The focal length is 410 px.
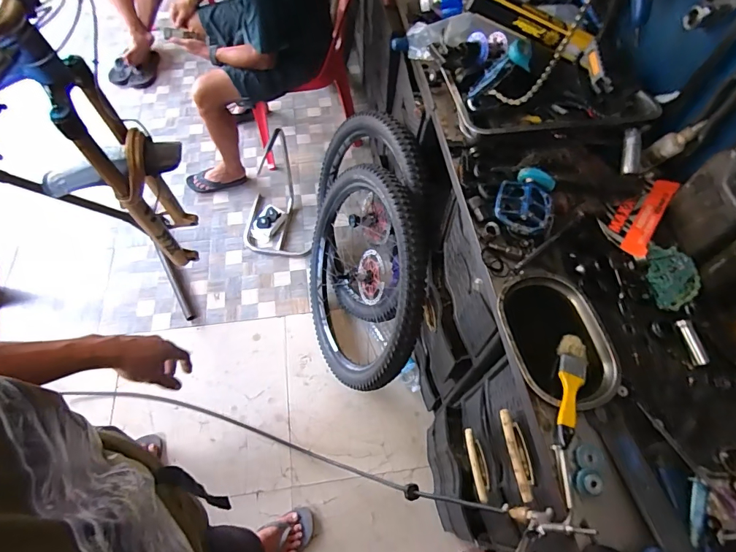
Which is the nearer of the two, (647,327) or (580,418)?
(580,418)

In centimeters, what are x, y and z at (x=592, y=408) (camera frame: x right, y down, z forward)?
(32.4, 19.1, 59.0)

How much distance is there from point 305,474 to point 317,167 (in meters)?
1.29

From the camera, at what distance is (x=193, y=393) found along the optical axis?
143.5 cm

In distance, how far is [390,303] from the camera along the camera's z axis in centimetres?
124.3

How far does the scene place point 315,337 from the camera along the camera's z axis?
152.2 cm

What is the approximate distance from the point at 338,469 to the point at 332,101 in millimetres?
1774

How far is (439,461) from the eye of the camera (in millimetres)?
1123

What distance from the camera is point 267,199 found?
1.84 metres

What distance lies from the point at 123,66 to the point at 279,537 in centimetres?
228.7

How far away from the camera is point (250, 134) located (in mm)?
2031

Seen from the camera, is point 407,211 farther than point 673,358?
Yes

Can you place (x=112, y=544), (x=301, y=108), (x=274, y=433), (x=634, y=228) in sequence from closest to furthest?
(x=112, y=544)
(x=634, y=228)
(x=274, y=433)
(x=301, y=108)

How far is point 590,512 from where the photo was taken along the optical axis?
1.747ft

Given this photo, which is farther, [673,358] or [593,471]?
[673,358]

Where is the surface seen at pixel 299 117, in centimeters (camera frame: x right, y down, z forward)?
(-35.4, -81.2, 210.4)

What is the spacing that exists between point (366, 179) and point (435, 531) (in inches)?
40.62

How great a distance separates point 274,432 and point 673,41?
1443mm

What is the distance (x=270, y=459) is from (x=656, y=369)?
3.745 feet

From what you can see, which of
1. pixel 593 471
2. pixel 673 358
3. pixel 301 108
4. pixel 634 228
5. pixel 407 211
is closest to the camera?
pixel 593 471

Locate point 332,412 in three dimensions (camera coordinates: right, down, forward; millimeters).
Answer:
(-123, 474, 1420)

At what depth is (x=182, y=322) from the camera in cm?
154.5

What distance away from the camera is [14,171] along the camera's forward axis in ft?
4.21
